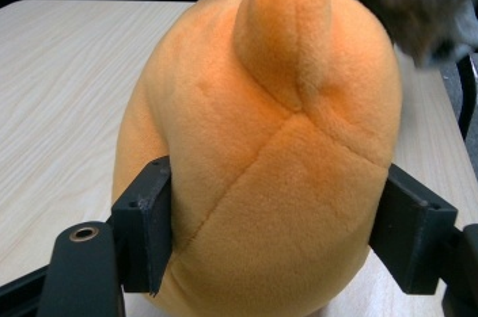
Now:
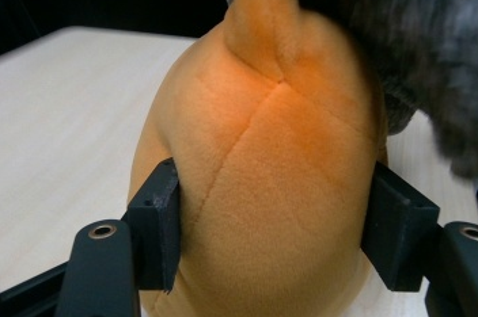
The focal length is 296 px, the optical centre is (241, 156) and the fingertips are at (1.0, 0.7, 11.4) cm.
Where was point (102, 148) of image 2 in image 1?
[66, 115]
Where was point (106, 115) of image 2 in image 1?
[69, 83]
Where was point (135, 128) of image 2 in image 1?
[103, 91]
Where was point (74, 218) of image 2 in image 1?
[34, 193]
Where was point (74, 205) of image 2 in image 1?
[34, 179]
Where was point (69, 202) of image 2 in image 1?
[29, 176]
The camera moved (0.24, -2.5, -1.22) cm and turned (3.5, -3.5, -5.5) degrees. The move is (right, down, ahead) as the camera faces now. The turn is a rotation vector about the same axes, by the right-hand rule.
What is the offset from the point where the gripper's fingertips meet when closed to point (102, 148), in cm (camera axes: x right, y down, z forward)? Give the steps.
In image 1: (66, 115)
Lens distortion: small
Without the rotation = (66, 115) rotated by (-3.5, 3.5, 5.5) degrees = (94, 119)
Shift in y = 119 - 148 = -29 px
Pixels from centre = 119 - 156 = -37 px
Depth = (focal length * move down - pixels from centre * move ahead) / shift = (296 * (-2.5) - (-37) * (-1.22)) / (-29) = (-740 - 45.14) / (-29) = -785.14 / (-29) = 27.1 cm
Right of the camera = (x - centre x) * depth / focal length = (102 - 241) * 27.1 / 296 = -12.7 cm
Down from the camera = (y - centre y) * depth / focal length = (148 - 156) * 27.1 / 296 = -0.7 cm
From the fingertips = (right, down, depth) - fingertips = (-12.7, -0.7, 27.1) - (1.0, 0.7, 11.4) = (-13.7, -1.4, 15.7) cm
Is that point where the fingertips would close? no
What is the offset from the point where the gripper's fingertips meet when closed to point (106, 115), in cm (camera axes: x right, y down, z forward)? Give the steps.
In image 1: (69, 83)
Lens distortion: small, but the point shifts too little to triangulate reliably
Depth by eye ≈ 31.5 cm
Right of the camera = (x - centre x) * depth / focal length = (106 - 241) * 31.5 / 296 = -14.4 cm
Down from the camera = (y - centre y) * depth / focal length = (115 - 156) * 31.5 / 296 = -4.4 cm
From the fingertips = (right, down, depth) - fingertips = (-14.4, -4.4, 31.5) - (1.0, 0.7, 11.4) = (-15.4, -5.1, 20.1) cm
Is that point where the fingertips would close? no
